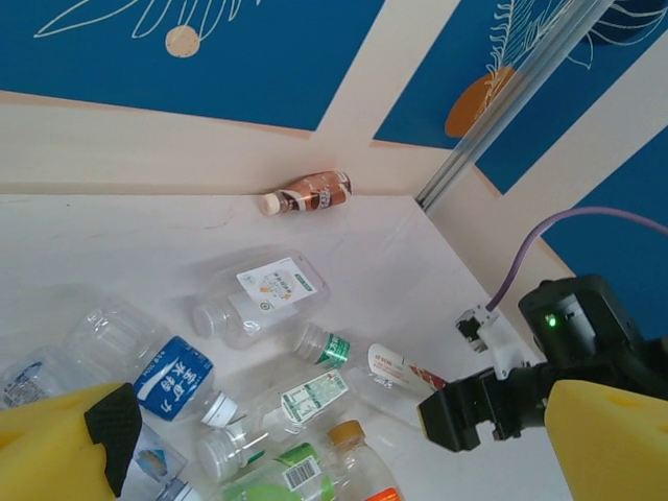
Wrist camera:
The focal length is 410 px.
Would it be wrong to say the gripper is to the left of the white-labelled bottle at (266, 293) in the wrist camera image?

yes

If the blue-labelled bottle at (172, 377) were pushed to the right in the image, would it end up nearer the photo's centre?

yes

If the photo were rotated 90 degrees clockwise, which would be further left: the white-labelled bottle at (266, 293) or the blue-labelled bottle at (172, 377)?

the blue-labelled bottle

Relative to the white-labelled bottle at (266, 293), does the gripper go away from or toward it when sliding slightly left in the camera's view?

toward

